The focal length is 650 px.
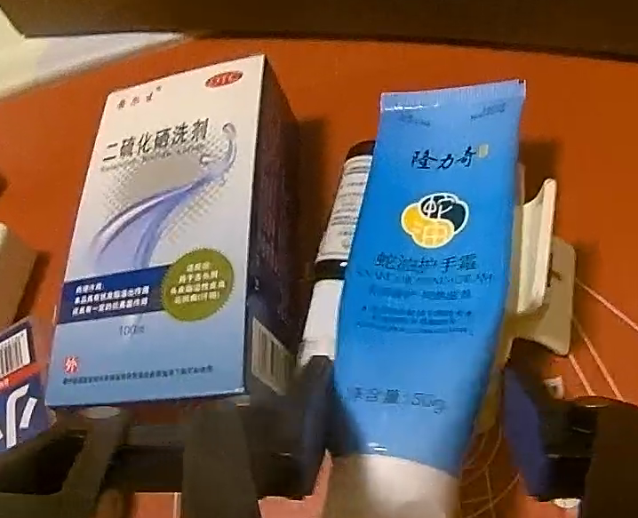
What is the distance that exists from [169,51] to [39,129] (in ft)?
0.248

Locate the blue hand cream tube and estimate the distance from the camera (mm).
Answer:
[434,258], 165 mm

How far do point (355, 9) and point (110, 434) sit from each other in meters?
0.206

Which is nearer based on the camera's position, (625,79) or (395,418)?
(395,418)

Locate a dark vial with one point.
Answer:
[340,222]

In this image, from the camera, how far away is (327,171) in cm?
23.8

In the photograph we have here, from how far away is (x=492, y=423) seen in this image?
176 millimetres

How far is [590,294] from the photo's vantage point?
187 mm

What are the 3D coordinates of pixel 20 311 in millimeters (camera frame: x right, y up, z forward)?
(-123, -23, 253)

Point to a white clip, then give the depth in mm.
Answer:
[540, 266], 154 mm

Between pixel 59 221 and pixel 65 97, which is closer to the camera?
pixel 59 221

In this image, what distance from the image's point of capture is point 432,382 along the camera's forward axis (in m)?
0.131

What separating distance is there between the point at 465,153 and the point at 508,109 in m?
0.020

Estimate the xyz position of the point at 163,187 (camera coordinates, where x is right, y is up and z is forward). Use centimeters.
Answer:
(-4.9, 2.2, 20.3)

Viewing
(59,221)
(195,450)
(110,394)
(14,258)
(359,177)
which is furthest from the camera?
(59,221)

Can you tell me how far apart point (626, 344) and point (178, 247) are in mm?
132

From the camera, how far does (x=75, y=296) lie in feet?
0.634

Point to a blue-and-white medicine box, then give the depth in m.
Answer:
(171, 240), 0.191 m

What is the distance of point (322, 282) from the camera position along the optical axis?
0.630 feet

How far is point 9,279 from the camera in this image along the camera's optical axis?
0.244 meters

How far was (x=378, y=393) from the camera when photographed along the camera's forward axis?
0.434ft
